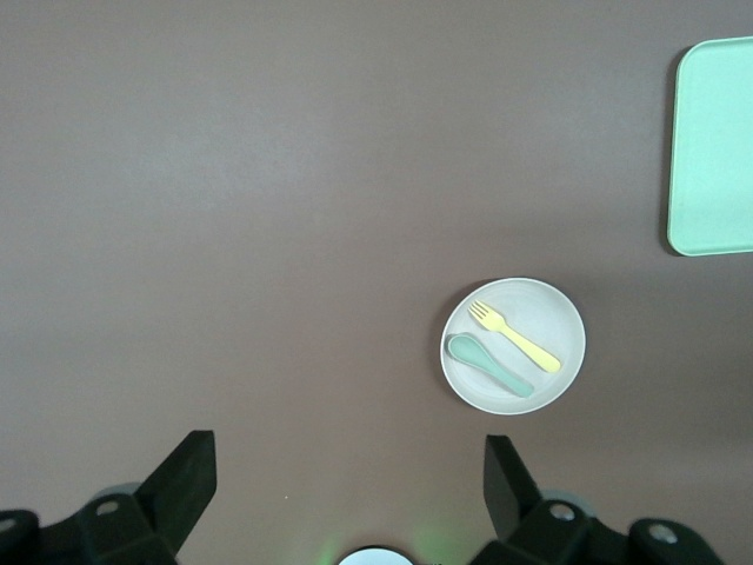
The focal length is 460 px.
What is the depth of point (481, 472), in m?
0.692
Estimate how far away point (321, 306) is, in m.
0.638
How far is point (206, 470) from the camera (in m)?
0.144
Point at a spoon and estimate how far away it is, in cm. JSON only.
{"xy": [490, 363], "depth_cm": 64.6}
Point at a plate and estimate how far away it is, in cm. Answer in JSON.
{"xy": [514, 346], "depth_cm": 64.6}
